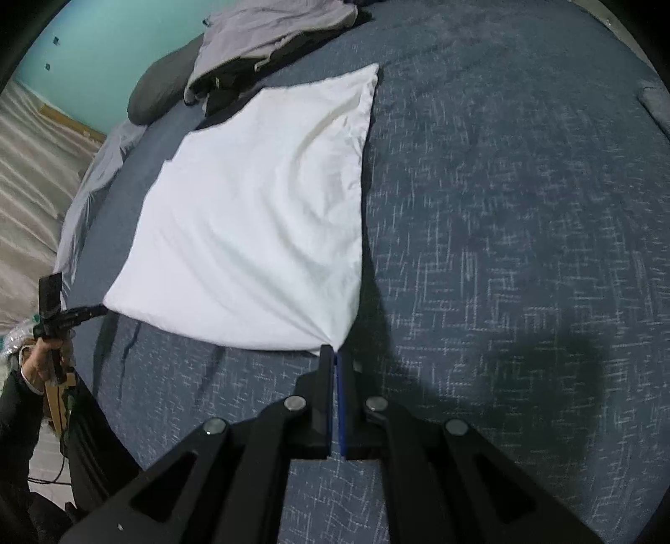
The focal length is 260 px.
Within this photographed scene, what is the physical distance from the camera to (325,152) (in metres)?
0.227

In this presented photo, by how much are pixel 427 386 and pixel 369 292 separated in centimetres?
7.2

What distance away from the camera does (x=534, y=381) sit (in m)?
0.102

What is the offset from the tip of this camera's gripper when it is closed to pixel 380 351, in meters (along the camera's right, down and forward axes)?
(0.027, 0.003, 0.023)

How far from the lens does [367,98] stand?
0.756ft

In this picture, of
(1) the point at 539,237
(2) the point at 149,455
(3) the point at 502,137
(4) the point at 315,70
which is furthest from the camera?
(4) the point at 315,70

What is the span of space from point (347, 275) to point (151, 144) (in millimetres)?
1006

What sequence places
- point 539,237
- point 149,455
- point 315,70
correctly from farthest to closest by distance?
point 315,70 → point 149,455 → point 539,237

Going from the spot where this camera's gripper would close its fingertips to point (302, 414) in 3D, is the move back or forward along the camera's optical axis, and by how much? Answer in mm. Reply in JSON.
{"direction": "back", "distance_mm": 53}

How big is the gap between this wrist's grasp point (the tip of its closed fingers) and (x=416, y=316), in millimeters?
56

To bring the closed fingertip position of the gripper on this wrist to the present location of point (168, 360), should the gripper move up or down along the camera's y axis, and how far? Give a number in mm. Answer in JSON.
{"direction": "down", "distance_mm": 50}

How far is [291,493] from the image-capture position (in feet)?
0.454

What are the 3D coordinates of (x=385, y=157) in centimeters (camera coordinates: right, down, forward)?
(4.7, -11.6, 20.6)

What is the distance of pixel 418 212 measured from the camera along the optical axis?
0.568 ft

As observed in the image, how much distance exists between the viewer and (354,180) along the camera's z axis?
203mm

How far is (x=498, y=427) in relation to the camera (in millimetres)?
103

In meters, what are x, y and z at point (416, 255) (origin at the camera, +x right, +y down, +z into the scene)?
(0.055, -0.020, 0.163)

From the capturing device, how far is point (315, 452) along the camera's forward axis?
6.7 centimetres

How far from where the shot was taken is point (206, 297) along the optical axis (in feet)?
0.756

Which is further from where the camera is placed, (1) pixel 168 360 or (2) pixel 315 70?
(2) pixel 315 70

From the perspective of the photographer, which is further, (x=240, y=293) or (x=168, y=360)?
(x=168, y=360)

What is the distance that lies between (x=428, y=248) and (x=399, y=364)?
0.078 meters

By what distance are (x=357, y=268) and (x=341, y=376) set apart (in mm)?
88

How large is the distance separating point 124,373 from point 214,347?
26.2 centimetres

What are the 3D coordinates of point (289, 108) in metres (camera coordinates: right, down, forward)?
(-0.060, -0.240, 0.280)

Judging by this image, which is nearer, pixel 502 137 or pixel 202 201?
pixel 502 137

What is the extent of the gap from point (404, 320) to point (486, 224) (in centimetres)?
8.7
